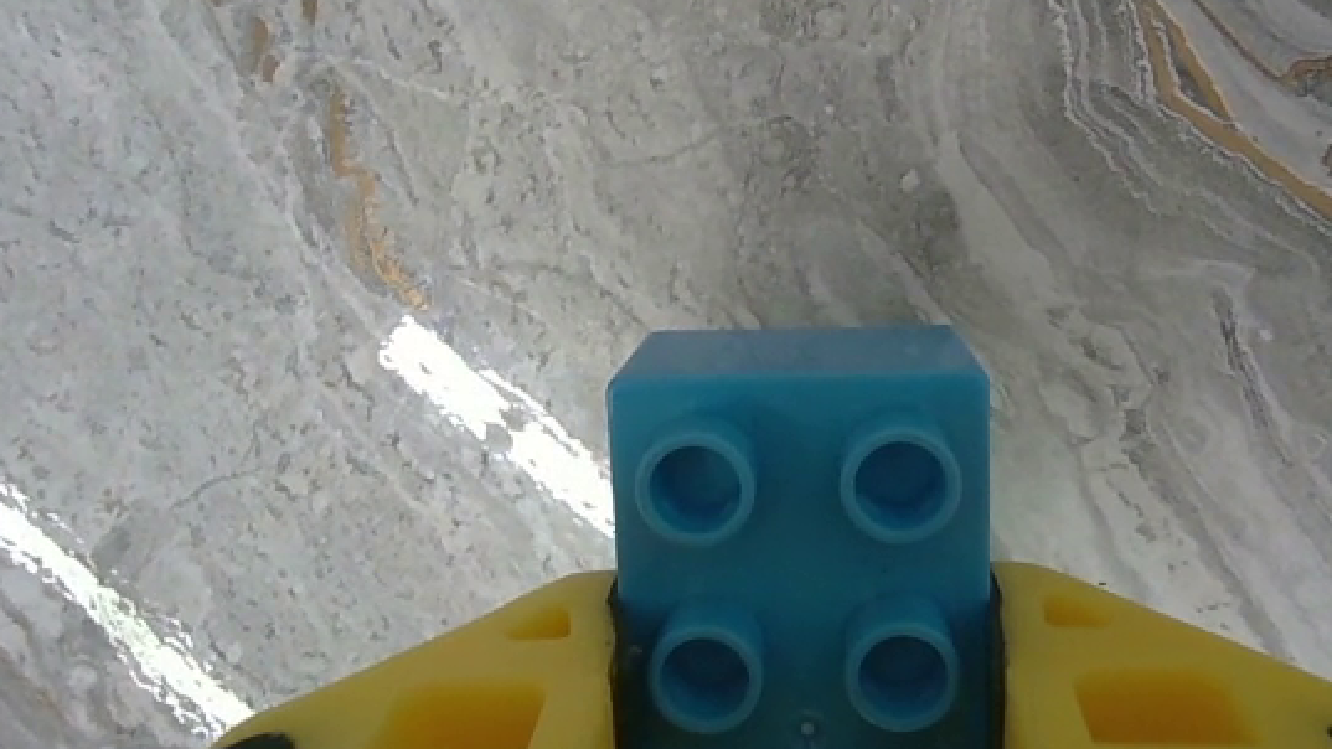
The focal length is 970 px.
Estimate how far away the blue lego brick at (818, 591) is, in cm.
8.2
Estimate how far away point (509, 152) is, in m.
0.138
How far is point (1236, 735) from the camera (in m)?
0.062
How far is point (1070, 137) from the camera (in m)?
0.132
